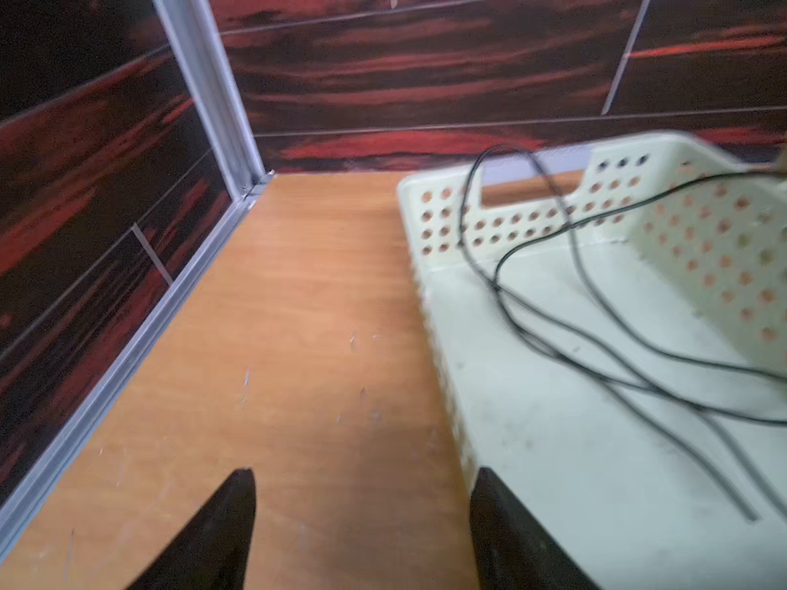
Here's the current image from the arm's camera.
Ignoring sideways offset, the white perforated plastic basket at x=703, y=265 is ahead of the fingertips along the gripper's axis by 0.152 metres.
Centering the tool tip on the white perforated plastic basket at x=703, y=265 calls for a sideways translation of 0.242 metres to the right.
